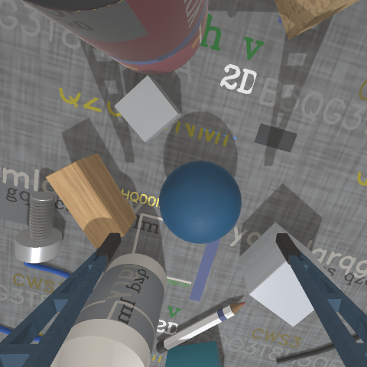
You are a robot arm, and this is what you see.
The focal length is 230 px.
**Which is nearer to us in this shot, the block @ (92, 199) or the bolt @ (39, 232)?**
the block

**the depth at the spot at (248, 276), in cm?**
17.1cm

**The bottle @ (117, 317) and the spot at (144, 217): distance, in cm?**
7.6cm

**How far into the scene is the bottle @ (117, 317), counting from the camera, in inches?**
5.7in

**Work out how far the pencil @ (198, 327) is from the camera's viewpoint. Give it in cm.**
21.5cm

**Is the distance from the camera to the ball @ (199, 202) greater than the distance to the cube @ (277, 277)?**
no

